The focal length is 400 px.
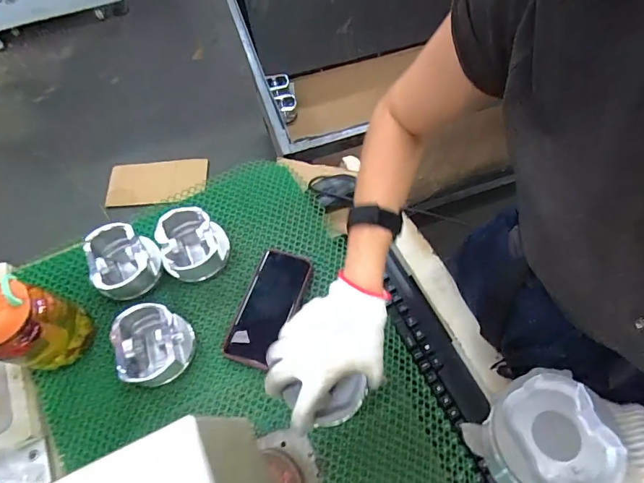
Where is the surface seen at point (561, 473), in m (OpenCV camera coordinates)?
(0.178, 0.172, 0.287)

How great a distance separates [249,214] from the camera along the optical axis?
0.66m

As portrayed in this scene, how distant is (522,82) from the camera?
25.2cm

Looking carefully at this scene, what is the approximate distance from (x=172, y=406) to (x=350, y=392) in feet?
0.82

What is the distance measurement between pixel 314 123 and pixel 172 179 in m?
0.66

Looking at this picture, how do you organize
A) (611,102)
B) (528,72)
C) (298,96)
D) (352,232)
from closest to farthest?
(611,102) → (528,72) → (352,232) → (298,96)

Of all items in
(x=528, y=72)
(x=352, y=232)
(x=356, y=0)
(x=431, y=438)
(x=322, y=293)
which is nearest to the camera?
(x=528, y=72)

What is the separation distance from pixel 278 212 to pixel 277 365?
284mm

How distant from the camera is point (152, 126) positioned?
2.09 m

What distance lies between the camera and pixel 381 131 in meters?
0.44

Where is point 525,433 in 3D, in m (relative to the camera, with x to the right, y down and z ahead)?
(0.160, 0.151, 0.306)

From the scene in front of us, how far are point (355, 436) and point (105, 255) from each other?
0.44m

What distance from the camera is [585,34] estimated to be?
8.08 inches

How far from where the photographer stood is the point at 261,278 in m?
0.58

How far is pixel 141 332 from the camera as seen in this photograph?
1.866ft

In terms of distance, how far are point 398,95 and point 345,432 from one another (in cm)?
40.2

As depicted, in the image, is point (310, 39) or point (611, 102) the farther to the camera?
point (310, 39)

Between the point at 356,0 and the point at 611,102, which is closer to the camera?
the point at 611,102

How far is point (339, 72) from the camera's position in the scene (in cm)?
163.8

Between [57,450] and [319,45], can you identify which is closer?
[57,450]

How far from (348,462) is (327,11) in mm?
1401

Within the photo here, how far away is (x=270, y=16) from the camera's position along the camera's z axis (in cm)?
139.2

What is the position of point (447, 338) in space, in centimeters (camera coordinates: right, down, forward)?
(20.4, 15.8, 64.2)
